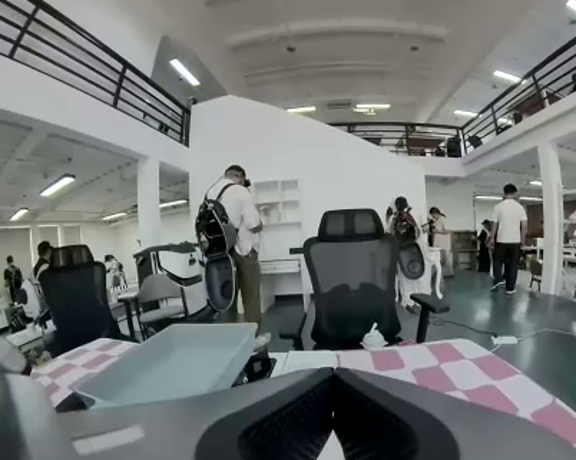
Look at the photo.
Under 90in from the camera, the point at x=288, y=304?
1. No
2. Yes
1
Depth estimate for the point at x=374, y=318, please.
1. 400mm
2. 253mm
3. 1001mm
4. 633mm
3
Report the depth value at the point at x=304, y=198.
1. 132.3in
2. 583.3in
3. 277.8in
1
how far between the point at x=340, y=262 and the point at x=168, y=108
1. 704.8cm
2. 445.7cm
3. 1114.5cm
2
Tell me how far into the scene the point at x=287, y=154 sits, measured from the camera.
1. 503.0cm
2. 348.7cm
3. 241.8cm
2
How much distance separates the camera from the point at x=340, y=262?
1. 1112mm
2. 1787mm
1
